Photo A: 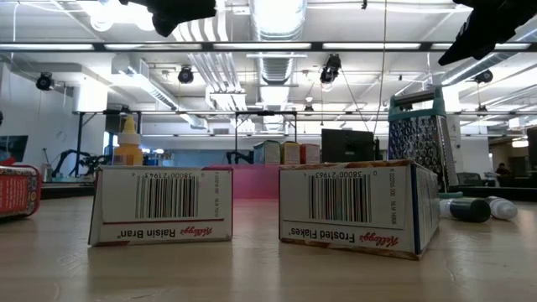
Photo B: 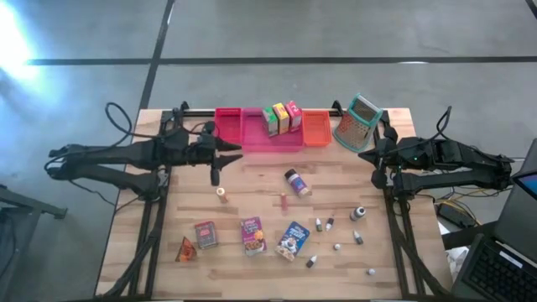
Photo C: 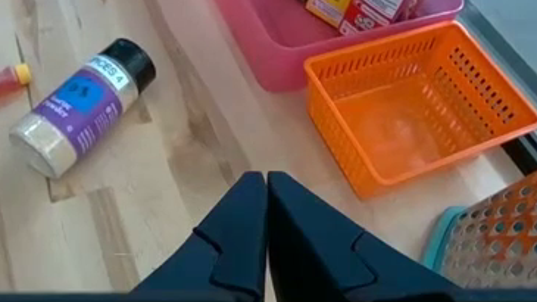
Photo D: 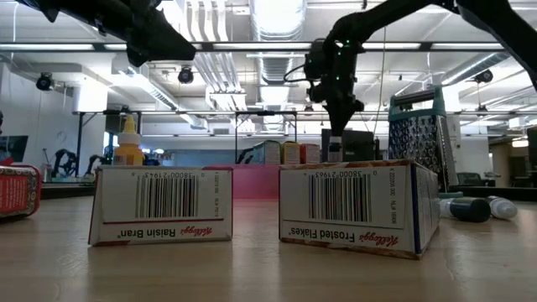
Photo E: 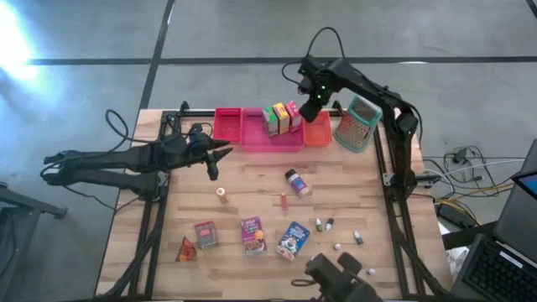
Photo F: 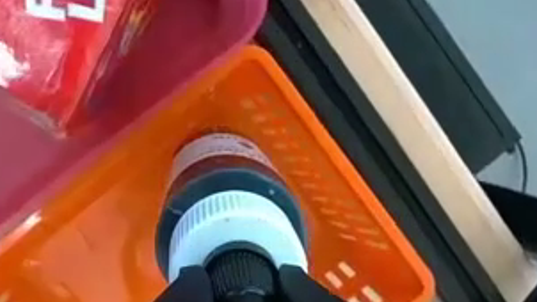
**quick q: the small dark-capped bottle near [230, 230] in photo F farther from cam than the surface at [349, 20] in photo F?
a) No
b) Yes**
a

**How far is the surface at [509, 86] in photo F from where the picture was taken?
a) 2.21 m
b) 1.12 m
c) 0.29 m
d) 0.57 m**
b

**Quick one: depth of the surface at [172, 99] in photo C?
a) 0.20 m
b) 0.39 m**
b

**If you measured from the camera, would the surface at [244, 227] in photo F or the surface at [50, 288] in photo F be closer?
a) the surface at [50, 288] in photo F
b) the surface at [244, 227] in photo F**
b

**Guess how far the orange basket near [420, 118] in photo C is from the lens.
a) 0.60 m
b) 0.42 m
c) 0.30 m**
b

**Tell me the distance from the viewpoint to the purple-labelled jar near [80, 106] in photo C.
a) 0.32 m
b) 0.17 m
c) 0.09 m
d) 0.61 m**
a

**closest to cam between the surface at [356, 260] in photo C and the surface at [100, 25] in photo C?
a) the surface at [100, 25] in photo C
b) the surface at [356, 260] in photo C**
b

